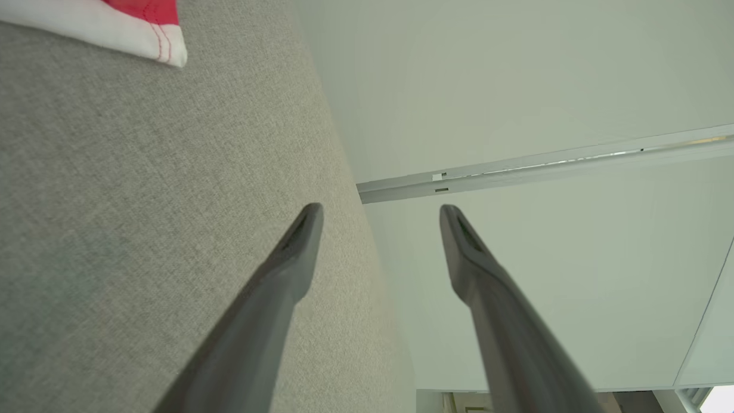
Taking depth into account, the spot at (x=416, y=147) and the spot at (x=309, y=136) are 0.461 m apart.
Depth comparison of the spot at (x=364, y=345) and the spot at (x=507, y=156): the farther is the spot at (x=507, y=156).
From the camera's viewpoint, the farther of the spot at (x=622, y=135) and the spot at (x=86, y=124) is the spot at (x=622, y=135).
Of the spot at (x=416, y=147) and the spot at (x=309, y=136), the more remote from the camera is the spot at (x=416, y=147).
